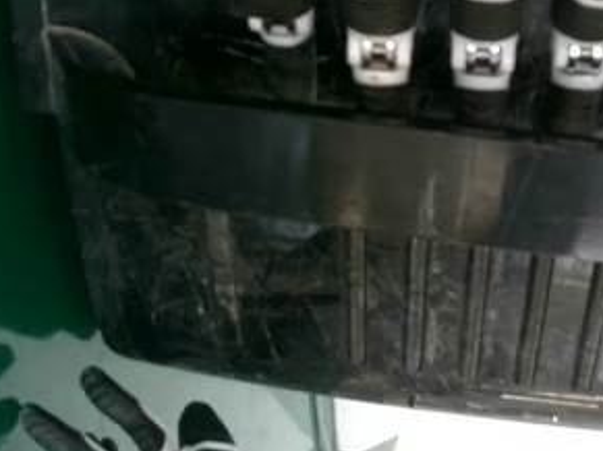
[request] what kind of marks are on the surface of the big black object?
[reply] it's covered in lots of light scratches and scuffs.
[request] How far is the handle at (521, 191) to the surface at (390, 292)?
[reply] 6.5 cm
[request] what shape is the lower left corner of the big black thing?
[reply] it's a rounded corner rather than a sharp one.
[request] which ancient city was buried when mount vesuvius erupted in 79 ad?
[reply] pompeii
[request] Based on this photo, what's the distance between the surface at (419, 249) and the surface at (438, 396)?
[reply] 5.4 cm
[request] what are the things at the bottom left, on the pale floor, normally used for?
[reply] they look like shoes, which are worn to protect your feet when walking.
